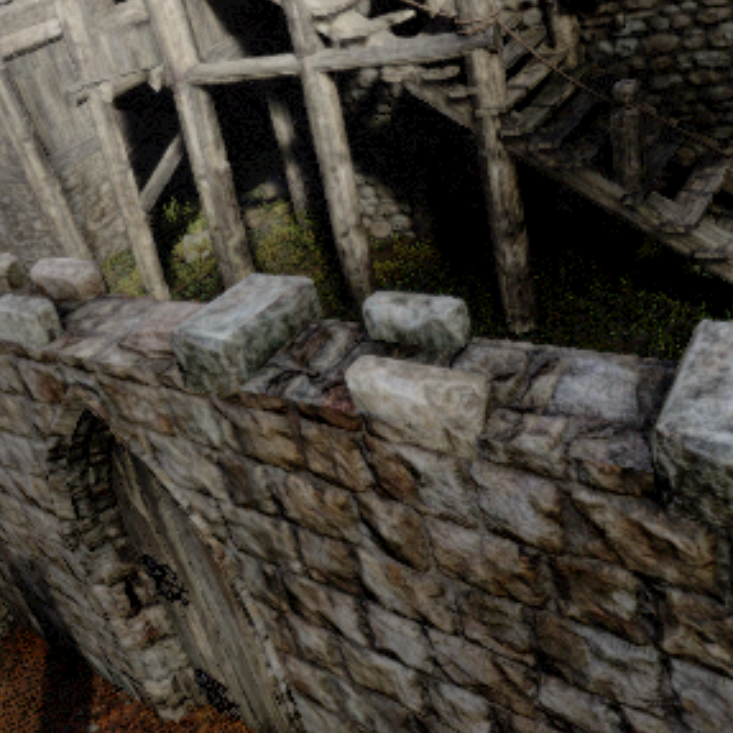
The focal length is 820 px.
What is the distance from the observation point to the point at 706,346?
3440mm

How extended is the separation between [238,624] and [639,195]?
6.02 meters

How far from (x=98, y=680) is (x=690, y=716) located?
20.9 ft

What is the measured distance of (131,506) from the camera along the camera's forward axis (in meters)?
6.53

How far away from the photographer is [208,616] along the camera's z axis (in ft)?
22.3

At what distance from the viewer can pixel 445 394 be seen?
362 cm

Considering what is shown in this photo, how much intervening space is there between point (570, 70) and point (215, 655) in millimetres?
8170

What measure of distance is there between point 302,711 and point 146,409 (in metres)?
2.46

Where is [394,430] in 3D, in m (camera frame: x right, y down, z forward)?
(0.11, 0.27, 3.89)

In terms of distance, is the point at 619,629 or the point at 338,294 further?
the point at 338,294

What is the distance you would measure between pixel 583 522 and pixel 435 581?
1035 mm

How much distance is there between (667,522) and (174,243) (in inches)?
585

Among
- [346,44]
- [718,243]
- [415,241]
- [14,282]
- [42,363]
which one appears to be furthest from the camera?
[415,241]

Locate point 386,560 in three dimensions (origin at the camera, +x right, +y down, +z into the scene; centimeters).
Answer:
(8, 98, 448)

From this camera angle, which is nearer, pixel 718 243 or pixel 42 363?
pixel 42 363

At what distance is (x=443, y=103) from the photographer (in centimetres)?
959

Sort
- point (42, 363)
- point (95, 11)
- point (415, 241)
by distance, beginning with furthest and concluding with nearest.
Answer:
point (415, 241) → point (95, 11) → point (42, 363)

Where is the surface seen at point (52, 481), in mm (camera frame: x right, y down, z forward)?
(-2466, 874, 6291)

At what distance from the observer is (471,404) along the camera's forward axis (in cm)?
355

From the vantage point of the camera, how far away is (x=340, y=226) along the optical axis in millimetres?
11317

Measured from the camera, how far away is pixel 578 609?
3.90 meters

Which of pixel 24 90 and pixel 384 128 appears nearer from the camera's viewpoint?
pixel 384 128

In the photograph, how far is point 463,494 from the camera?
388cm
